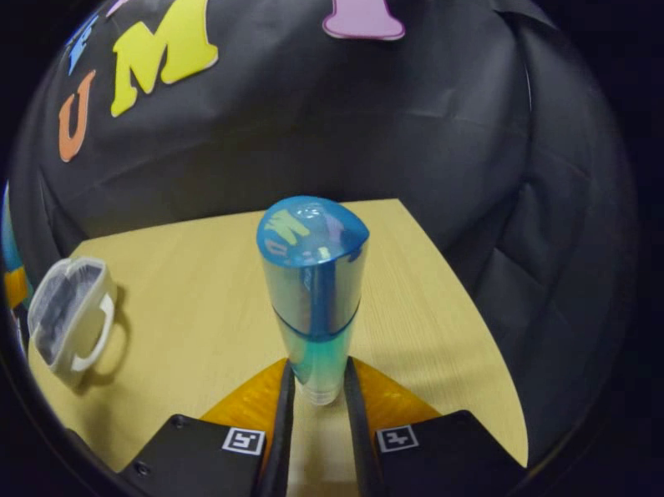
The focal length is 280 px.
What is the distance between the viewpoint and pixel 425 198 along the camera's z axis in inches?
27.29

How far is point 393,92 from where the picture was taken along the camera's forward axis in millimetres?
516

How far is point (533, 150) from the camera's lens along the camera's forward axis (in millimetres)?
561

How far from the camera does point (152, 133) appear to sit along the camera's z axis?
51.7 cm

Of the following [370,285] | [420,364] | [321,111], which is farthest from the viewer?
[321,111]

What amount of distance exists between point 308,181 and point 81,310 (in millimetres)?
579

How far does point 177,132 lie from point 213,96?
0.133 m

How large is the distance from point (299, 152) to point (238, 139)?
0.146 metres

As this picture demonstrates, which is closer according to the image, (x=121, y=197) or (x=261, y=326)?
(x=261, y=326)

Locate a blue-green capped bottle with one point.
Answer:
[315, 287]

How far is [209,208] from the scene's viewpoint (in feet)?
2.202

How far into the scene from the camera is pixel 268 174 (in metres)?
0.627

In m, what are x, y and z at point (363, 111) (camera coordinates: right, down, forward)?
(0.076, -0.350, 0.543)

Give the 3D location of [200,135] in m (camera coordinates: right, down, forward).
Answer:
(-0.300, -0.308, 0.540)

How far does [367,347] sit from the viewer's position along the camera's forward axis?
30.9cm

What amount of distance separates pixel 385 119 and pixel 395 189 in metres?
0.204

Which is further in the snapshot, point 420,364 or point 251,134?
point 251,134

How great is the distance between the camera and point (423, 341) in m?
0.306
